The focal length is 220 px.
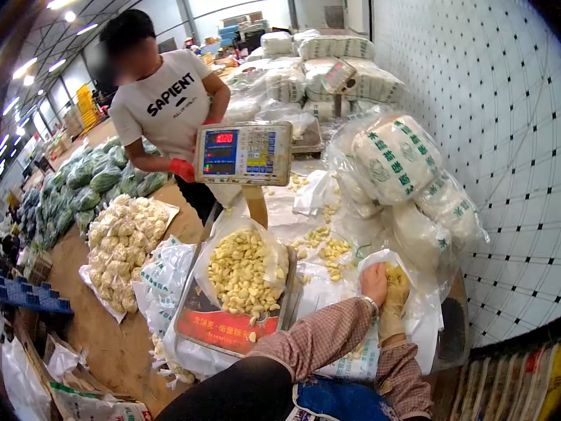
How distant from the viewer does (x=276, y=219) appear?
0.792 m

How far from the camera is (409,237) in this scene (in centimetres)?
55.4

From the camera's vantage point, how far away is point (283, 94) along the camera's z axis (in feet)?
3.861

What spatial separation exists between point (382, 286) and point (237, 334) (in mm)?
362

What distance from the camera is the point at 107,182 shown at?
1.864 metres

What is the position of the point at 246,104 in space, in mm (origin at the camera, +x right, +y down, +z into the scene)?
(-213, -663, 1217)

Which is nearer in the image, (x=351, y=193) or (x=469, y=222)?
(x=469, y=222)

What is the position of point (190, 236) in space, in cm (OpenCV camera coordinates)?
(-80.3, 22.7, 179.6)

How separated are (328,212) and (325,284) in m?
0.280

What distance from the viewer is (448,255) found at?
18.55 inches

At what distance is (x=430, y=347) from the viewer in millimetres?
419

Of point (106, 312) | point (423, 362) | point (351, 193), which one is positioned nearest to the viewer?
point (423, 362)

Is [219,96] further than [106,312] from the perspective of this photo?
No

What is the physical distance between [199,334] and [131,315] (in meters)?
1.361

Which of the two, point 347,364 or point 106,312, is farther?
point 106,312

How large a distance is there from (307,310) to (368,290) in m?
0.236

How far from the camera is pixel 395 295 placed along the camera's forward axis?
1.243 feet

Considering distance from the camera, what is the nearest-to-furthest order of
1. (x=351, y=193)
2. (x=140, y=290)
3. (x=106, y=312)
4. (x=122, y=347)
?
(x=351, y=193)
(x=140, y=290)
(x=122, y=347)
(x=106, y=312)

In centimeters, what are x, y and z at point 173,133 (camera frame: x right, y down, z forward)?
(-39.7, -29.2, 70.0)

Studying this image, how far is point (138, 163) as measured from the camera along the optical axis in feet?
2.341

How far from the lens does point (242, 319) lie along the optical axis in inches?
19.21

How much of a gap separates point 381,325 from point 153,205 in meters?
2.113

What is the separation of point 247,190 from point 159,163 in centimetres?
37.8
